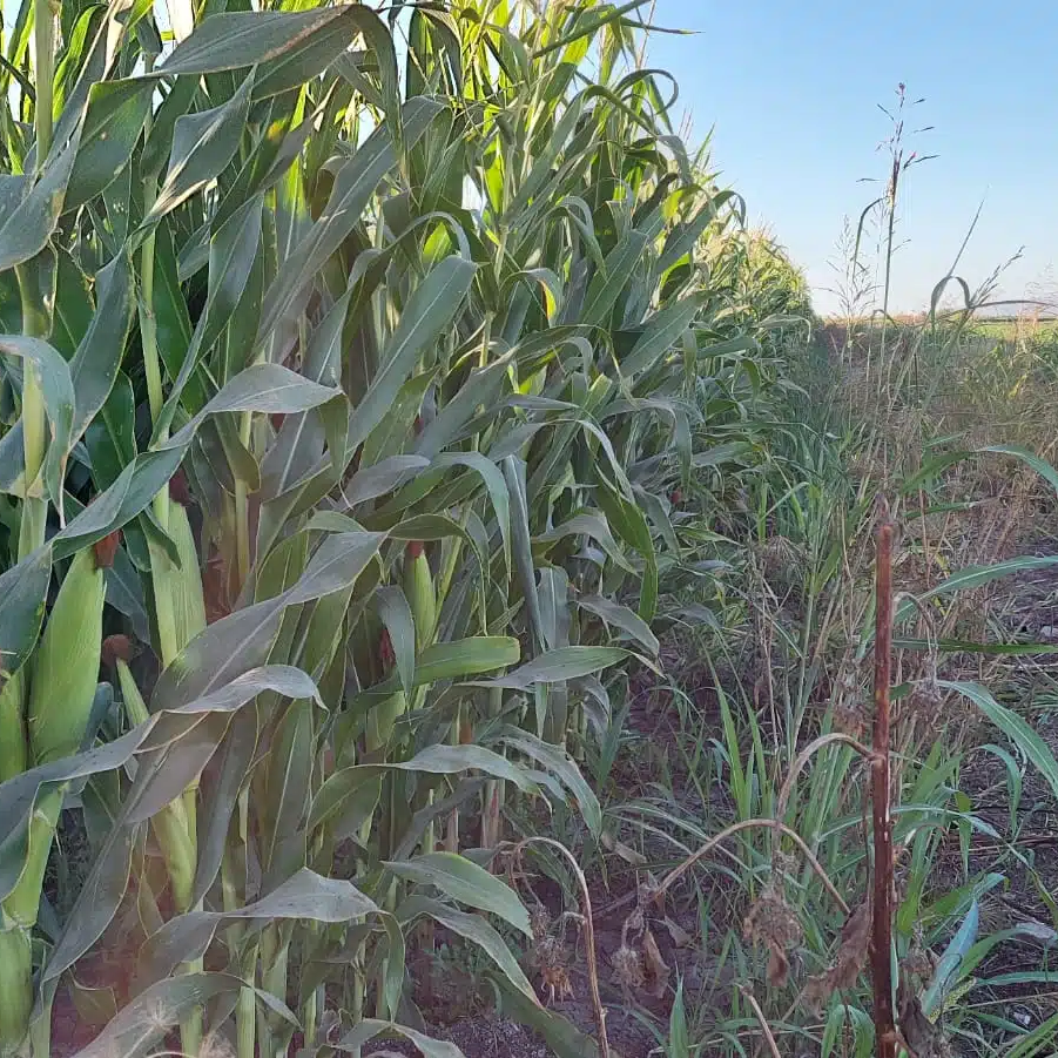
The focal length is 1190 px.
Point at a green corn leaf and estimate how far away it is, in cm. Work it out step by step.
Location: (558, 667)
Edges: (471, 685), (631, 654)
Apparent size = sqrt((631 - 471)**2 + (685 - 654)**2) = 163 px
True size ~ 20.0 cm
Distance from the camera = focal length * true size / apparent size = 1190 * 20.0 / 163 = 146.0 cm
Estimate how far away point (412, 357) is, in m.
1.290
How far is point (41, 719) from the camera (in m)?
1.007
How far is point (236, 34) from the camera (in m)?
0.958
